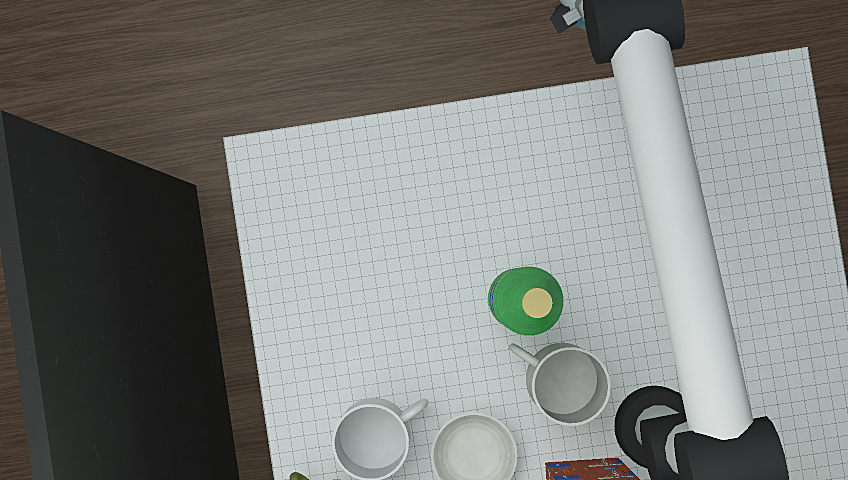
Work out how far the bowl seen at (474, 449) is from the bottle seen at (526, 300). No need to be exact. 0.4 m.
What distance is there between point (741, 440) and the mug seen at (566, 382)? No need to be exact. 0.4 m.
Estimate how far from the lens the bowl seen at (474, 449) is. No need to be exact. 1.5 m.
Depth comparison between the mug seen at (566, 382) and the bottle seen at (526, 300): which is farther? The mug.
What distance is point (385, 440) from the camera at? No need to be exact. 1.5 m.
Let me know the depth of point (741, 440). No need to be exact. 1.1 m.
